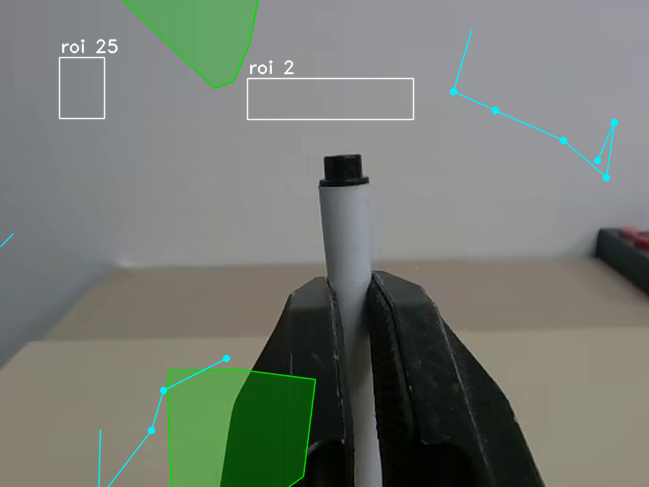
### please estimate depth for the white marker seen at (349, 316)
Depth: 9.3 centimeters.

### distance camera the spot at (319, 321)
Depth: 7.9 centimeters.

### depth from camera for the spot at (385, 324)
It's 7.9 centimeters away.

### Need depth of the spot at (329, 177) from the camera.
It's about 9.2 centimeters away.

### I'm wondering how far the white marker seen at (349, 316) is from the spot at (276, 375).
~2.8 centimeters

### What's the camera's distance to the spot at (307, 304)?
Approximately 8.5 centimeters.

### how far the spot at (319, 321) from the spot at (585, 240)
approx 75.0 centimeters

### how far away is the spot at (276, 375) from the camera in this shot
Approximately 6.8 centimeters.

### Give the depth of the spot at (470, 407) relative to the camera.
Roughly 6.4 centimeters.

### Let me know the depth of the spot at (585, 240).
Looks like 73.0 centimeters.

